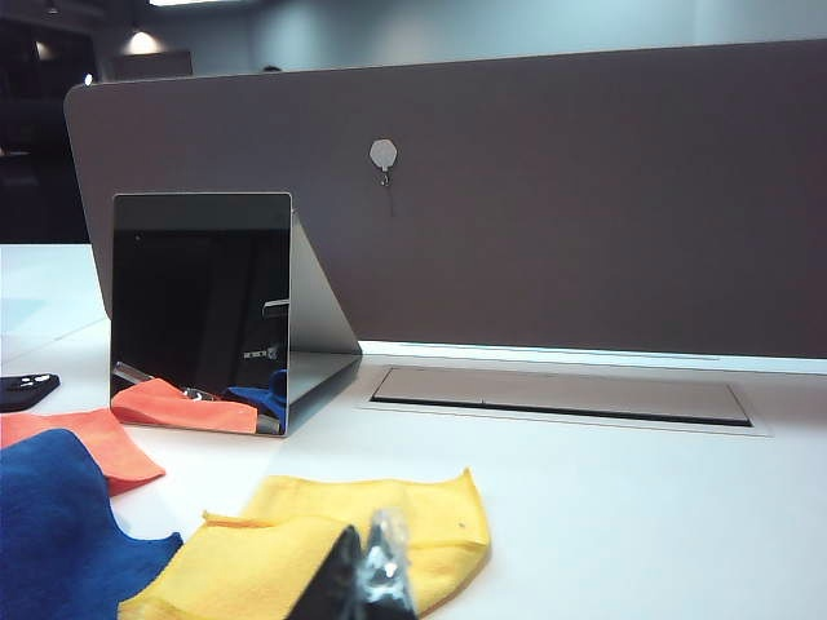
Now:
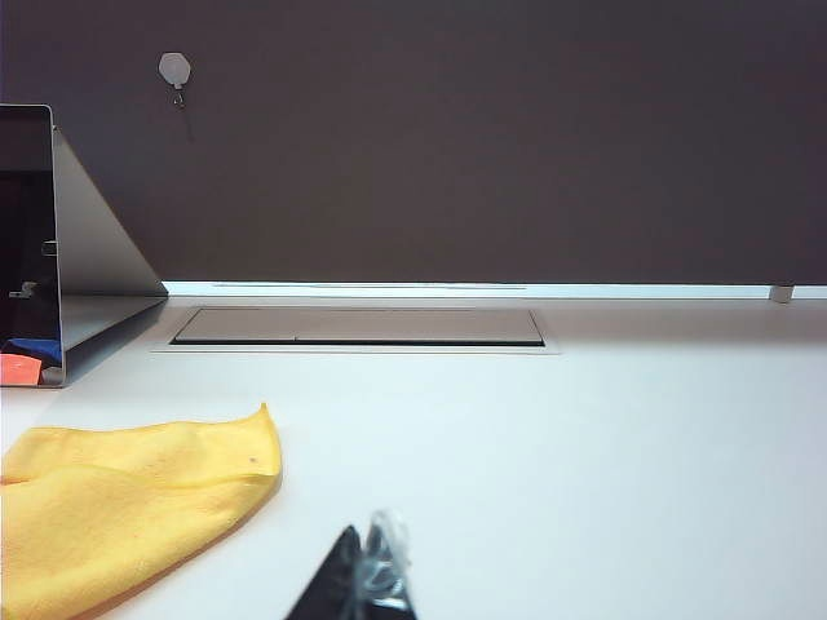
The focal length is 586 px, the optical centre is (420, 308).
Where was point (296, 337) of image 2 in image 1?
[483, 401]
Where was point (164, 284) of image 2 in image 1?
[360, 343]
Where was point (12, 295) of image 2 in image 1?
[251, 355]
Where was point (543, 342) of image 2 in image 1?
[749, 422]
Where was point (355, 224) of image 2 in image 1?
[540, 290]
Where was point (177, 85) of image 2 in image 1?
[384, 168]
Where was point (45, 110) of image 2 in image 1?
[287, 197]
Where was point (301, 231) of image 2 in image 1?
[487, 297]
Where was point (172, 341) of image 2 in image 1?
[371, 398]
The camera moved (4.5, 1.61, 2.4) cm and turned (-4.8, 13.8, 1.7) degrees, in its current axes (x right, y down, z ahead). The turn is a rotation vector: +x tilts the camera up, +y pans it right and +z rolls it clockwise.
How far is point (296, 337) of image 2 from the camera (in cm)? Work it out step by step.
In image 1: (483, 401)
Lens distortion: small
Corrected for the turn = (483, 401) rotated by (4.8, -13.8, -1.7) degrees = (343, 351)
Disparity in x = 343 - 296 = 47 px
Pixels from centre = 343 - 420 = -77 px
Depth = (focal length * move right - pixels from centre * move ahead) / disparity = (586 * 4.5 - (-77) * 2.4) / 47 = (2637 - (-184.8)) / 47 = 2821.8 / 47 = 60.0 cm
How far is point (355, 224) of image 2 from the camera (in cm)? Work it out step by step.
In image 1: (540, 290)
Lens distortion: small
Corrected for the turn = (540, 290) rotated by (4.8, -13.8, -1.7) degrees = (396, 240)
Disparity in x = 396 - 355 = 41 px
Pixels from centre = 396 - 420 = -24 px
Depth = (focal length * move right - pixels from centre * move ahead) / disparity = (586 * 4.5 - (-24) * 2.4) / 41 = (2637 - (-57.6)) / 41 = 2694.6 / 41 = 65.7 cm
